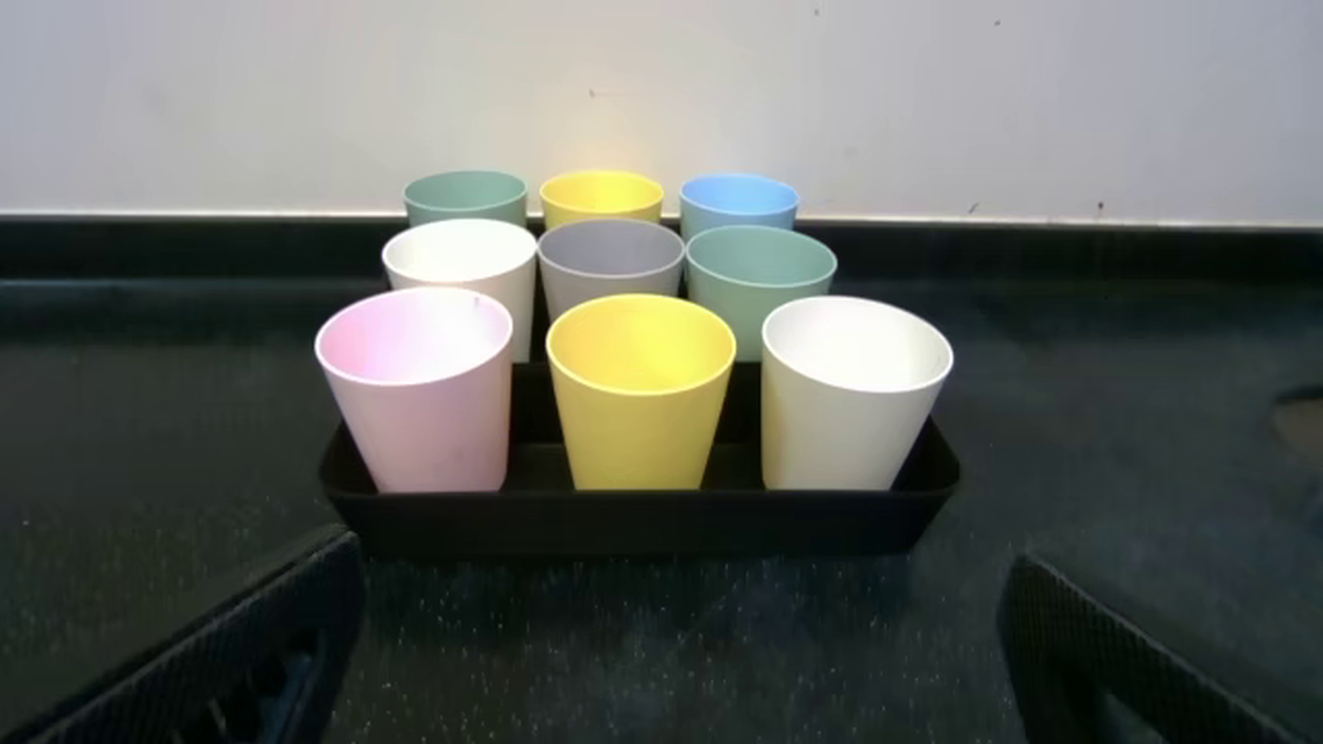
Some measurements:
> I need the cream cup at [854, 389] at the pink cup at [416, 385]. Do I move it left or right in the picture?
left
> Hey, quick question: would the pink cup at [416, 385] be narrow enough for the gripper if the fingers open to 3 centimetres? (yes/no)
no
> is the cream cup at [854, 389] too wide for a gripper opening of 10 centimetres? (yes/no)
no
